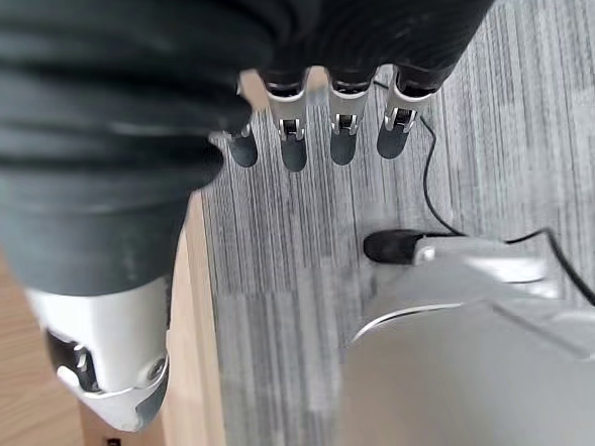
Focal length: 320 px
Q1. How far does the point at [396, 91] lie from the point of view of this shot? (Unit: millimetres) Leave out the unit.
A1. 129

Q2. For this photo, is the point at [133, 393] or the point at [320, 255] closer to the camera?
A2. point at [133, 393]

Q3. distance from the point at [410, 227] to the point at [551, 209]? (Unit: millimetres) Leave out the unit.
A3. 219

Q4. The point at [551, 209]: more than 290 millimeters from the lens or not?
A4. Yes

Q5. What's the distance from my viewpoint to the point at [203, 217]? (Unit: millimetres) Leave out the unit.
A5. 731

Q6. Judging by depth only, is the point at [410, 227] nearer to the viewer than the point at [137, 358]?
A6. No

Q7. Report the point-to-point distance between the point at [320, 255] and the point at [137, 358]. (Unit: millimetres) Leave out the unit.
A7. 588

